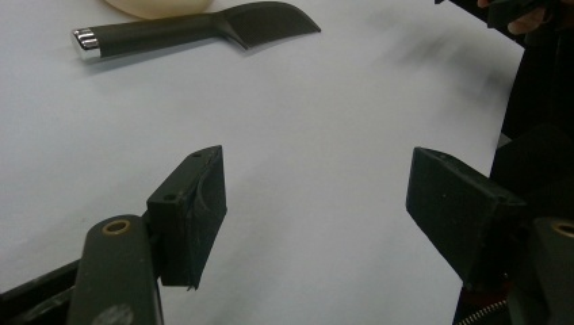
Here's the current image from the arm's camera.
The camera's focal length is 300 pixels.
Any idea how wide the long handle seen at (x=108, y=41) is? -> 19 millimetres.
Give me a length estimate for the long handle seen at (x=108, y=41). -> 100 millimetres.
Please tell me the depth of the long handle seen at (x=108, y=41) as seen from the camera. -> 189 millimetres.
